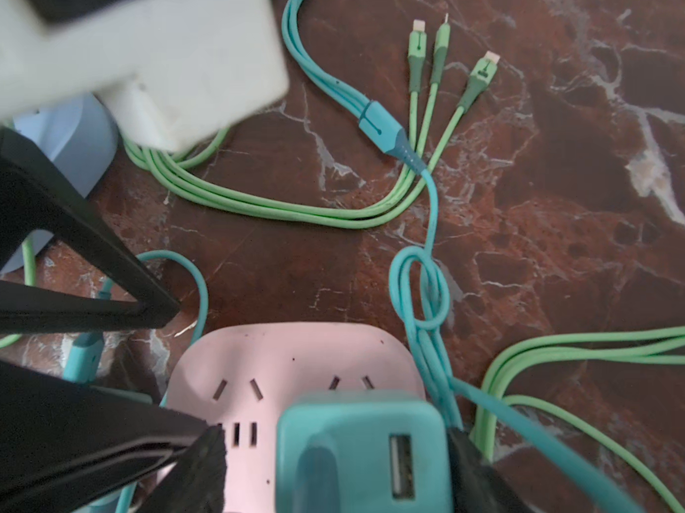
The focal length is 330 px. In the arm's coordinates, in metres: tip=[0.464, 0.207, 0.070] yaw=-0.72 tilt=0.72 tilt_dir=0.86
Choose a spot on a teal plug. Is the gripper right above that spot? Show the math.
Teal plug: pixel (363, 461)
Going straight down, the gripper lands at: (324, 441)
Error right in the image ≈ 0.010 m
Error up in the image ≈ 0.001 m
Image right, in the arm's axes = (cos(yaw), sin(yaw)) = (cos(-0.72), sin(-0.72)) = (0.752, -0.659)
Image up, in the arm's axes = (-sin(yaw), cos(yaw)) = (0.659, 0.752)
Move = error right × image right + error up × image up = 0.010 × (0.752, -0.659) + 0.001 × (0.659, 0.752) = (0.008, -0.006) m
Goal = tip + move = (0.464, 0.207) + (0.008, -0.006) = (0.472, 0.201) m
Length of the move = √(0.008² + (-0.006)²) = 0.010 m
Lined up (within 0.02 m)? 0.010 < 0.02, so yes
